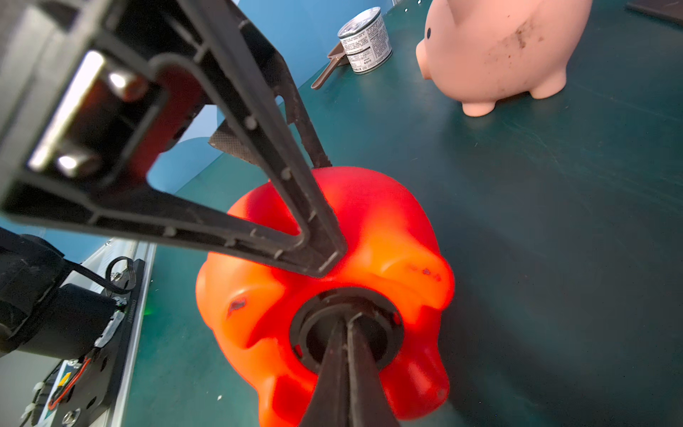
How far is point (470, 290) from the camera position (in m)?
0.143

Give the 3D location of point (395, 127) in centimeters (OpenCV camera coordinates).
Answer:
(6.5, -8.3, 28.3)

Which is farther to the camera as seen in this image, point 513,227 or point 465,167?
point 465,167

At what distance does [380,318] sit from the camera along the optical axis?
8.6 centimetres

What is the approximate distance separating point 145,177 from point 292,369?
0.087 metres

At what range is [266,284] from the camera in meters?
0.082

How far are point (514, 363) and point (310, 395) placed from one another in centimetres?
9.8

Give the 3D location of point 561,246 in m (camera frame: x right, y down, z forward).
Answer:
(0.126, 0.024, 0.136)

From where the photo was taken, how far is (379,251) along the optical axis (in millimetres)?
83

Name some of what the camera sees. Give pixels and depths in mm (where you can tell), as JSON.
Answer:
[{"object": "black plug ring", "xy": [390, 321]}, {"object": "red piggy bank", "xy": [380, 228], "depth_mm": 87}]

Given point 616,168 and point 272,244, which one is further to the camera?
point 616,168

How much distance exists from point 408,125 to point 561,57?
5.16 inches

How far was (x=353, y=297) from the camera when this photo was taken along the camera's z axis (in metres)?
0.087

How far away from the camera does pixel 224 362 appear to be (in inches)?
7.58

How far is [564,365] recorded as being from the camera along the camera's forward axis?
10.8 cm

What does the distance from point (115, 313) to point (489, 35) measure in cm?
45.4

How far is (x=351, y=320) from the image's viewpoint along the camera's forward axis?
8.8 cm

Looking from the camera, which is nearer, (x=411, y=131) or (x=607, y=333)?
(x=607, y=333)
